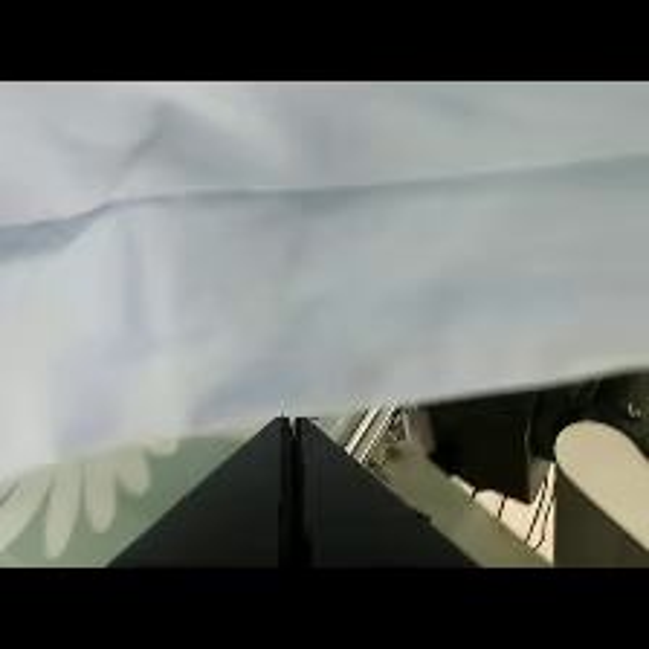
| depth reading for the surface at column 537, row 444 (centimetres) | 40.0 |
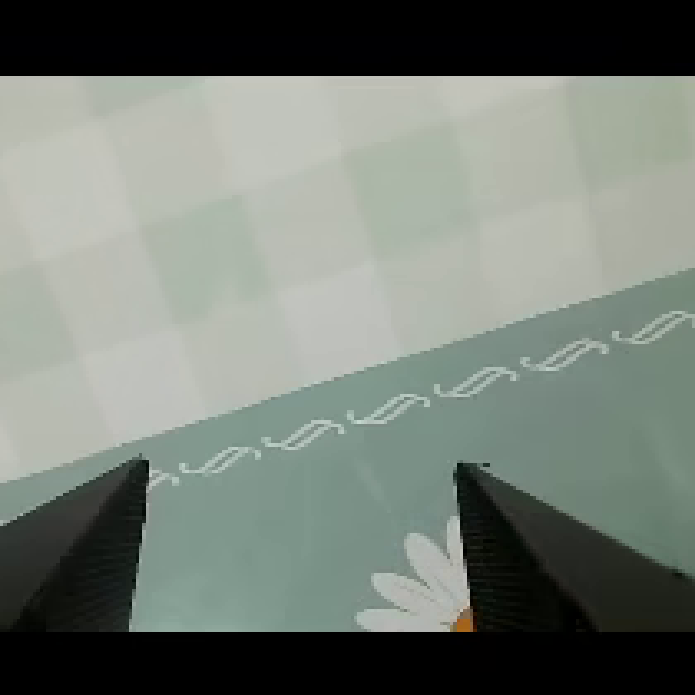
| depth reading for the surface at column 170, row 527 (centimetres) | 32.1 |
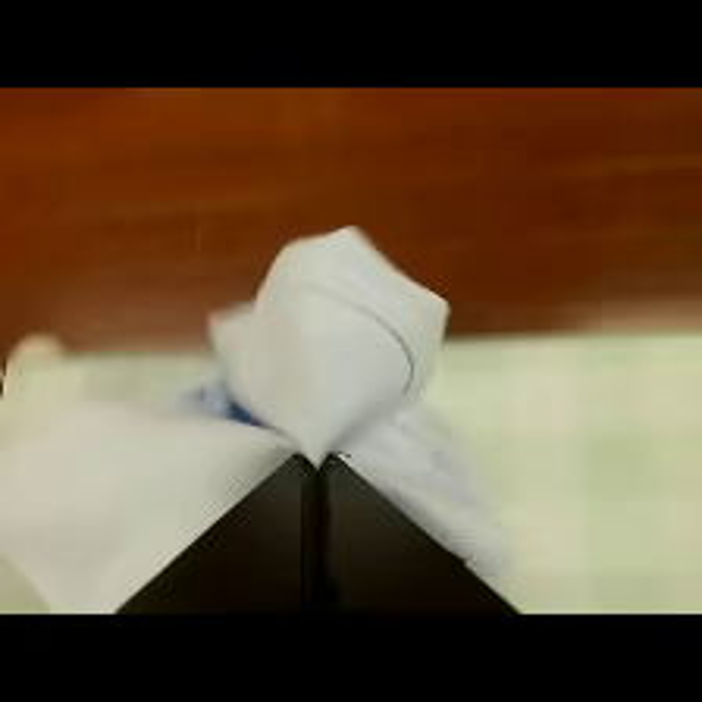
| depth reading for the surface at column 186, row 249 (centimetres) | 52.2 |
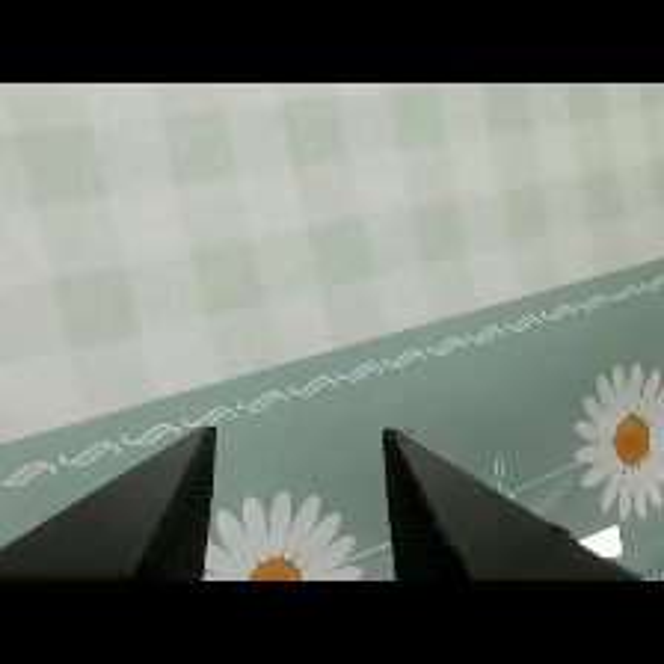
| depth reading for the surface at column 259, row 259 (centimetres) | 43.0 |
